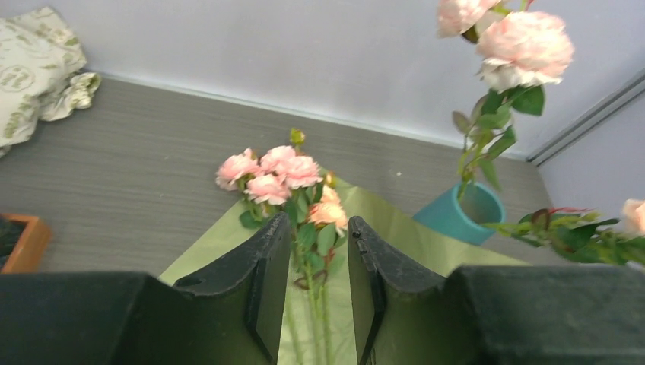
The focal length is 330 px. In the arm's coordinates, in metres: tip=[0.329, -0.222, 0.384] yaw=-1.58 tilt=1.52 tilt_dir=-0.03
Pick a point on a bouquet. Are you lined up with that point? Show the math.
Bouquet: pixel (281, 182)
Spot straight below the gripper: (233, 355)
Error right in the picture ≈ 0.030 m
Error up in the picture ≈ 0.237 m
Picture right, in the arm's axes = (cos(yaw), sin(yaw)) = (cos(-1.58), sin(-1.58)) = (-0.009, -1.000)
Picture up, in the arm's axes = (-sin(yaw), cos(yaw)) = (1.000, -0.009)
Move = error right · picture right + error up · picture up = 0.030 · (-0.009, -1.000) + 0.237 · (1.000, -0.009) = (0.237, -0.032) m
New position = tip + move = (0.329, -0.222) + (0.237, -0.032) = (0.566, -0.254) m
Length of the move = √(0.237² + (-0.032)²) = 0.239 m
Lined up (within 0.02 m)? 0.239 ≥ 0.02, so no
